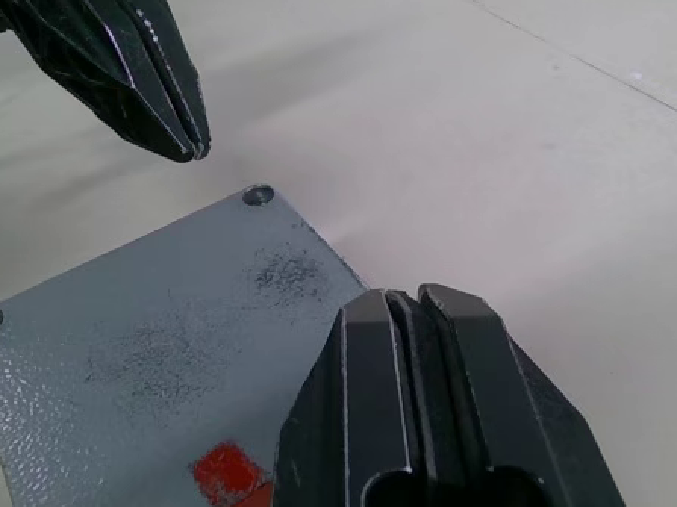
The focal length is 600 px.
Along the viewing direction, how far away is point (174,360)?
approx. 0.115 m

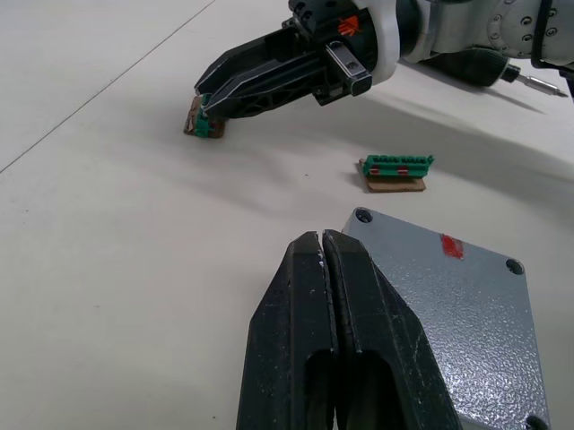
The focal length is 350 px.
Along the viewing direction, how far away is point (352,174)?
approx. 0.252 m

